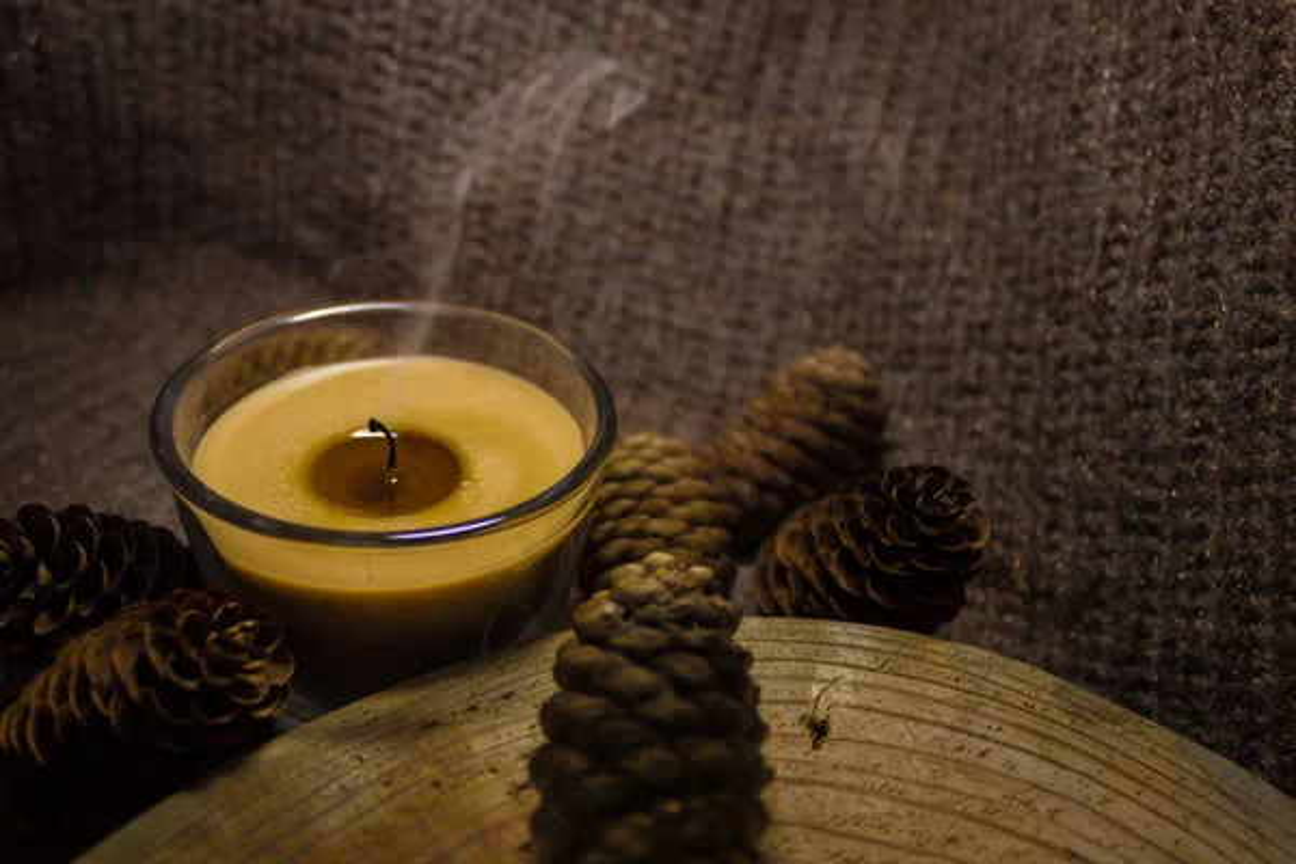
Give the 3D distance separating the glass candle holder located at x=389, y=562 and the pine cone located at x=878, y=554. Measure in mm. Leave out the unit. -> 81
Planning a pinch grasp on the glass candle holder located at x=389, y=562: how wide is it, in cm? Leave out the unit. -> 7.3
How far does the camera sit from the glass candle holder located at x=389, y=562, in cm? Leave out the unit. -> 32.1
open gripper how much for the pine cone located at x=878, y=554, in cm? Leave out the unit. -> 2.5
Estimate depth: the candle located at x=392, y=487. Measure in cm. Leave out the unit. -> 34.6
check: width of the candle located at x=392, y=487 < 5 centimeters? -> no
